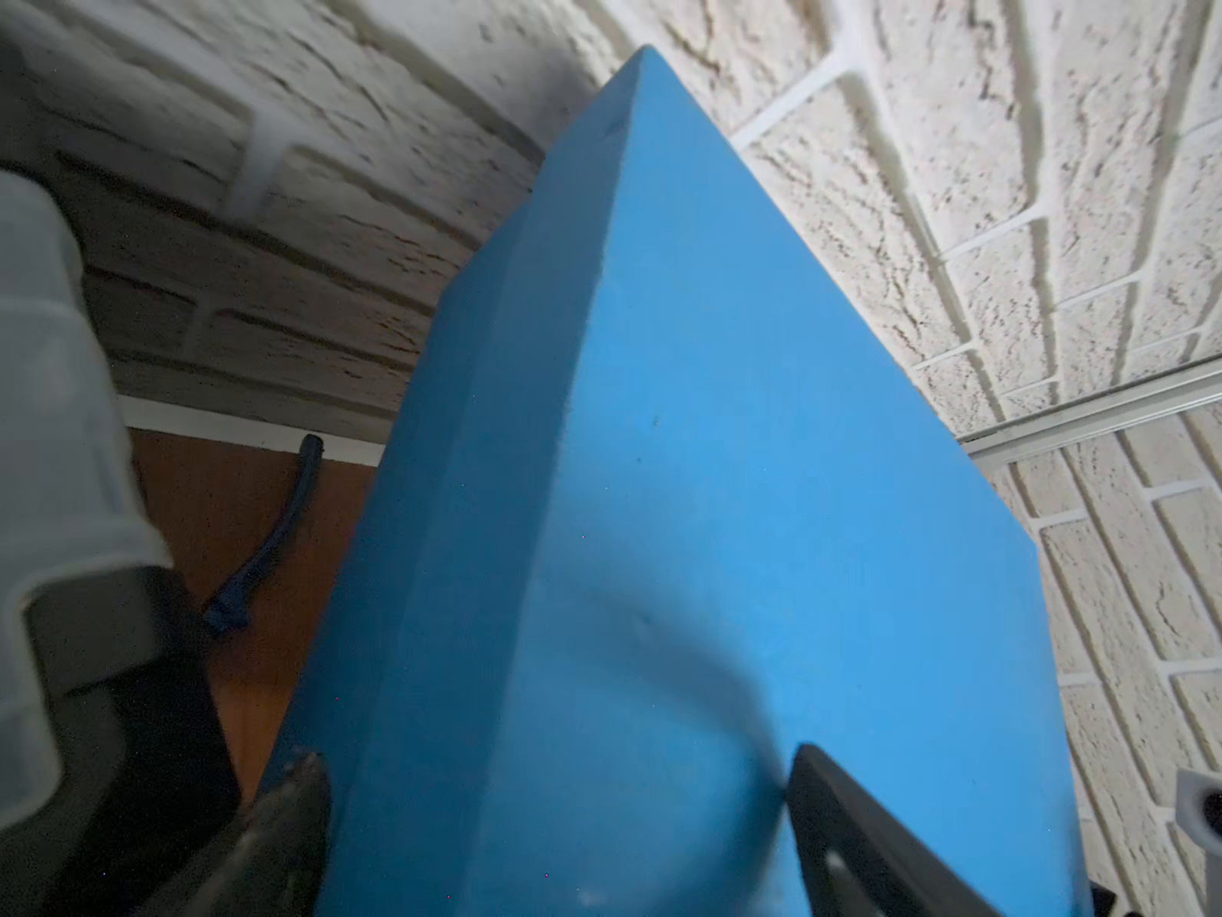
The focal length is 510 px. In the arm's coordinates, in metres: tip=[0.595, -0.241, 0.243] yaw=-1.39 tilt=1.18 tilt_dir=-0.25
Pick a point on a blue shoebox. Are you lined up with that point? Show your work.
Blue shoebox: at (675, 516)
Spot straight below the gripper: (567, 757)
Offset right in the picture: about -0.003 m
Offset up in the picture: about 0.035 m
Picture right, in the arm's axes = (cos(yaw), sin(yaw)) = (cos(-1.39), sin(-1.39)) = (0.180, -0.984)
Picture up, in the arm's axes = (-sin(yaw), cos(yaw)) = (0.984, 0.180)
Move = offset right * picture right + offset up * picture up = -0.003 * (0.180, -0.984) + 0.035 * (0.984, 0.180) = (0.034, 0.009) m
Goal = tip + move = (0.595, -0.241) + (0.034, 0.009) = (0.629, -0.232) m
Distance to move = sqrt(0.034^2 + 0.009^2) = 0.035 m
Lined up (within 0.02 m)? 0.035 >= 0.02, so no
